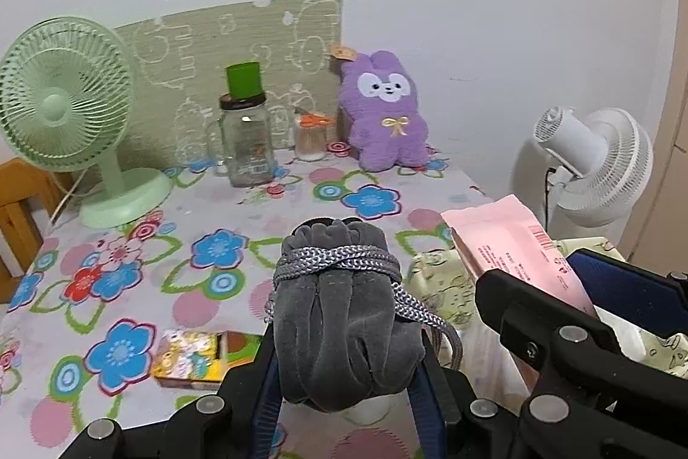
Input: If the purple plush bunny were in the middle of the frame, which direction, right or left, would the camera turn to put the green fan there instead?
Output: Left
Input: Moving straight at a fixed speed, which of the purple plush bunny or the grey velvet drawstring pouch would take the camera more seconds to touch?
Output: The purple plush bunny
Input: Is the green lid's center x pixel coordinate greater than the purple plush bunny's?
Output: No
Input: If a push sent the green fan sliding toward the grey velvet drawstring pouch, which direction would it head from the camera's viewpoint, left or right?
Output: Right
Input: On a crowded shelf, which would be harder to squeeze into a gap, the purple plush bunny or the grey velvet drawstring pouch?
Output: The purple plush bunny
